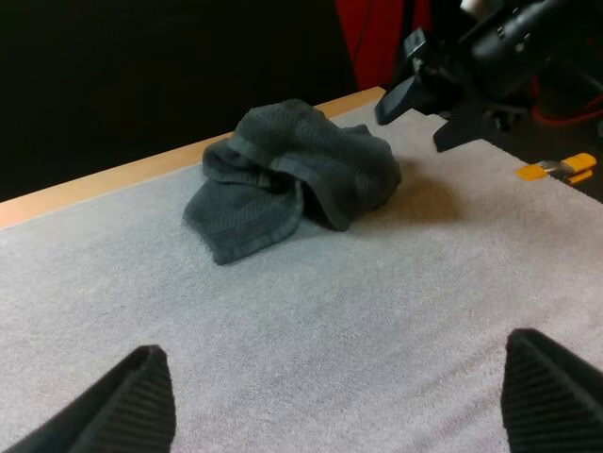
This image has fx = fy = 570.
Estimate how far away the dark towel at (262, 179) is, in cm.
70.6
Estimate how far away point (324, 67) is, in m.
1.19
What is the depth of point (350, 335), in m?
0.56
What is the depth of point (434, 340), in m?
0.56
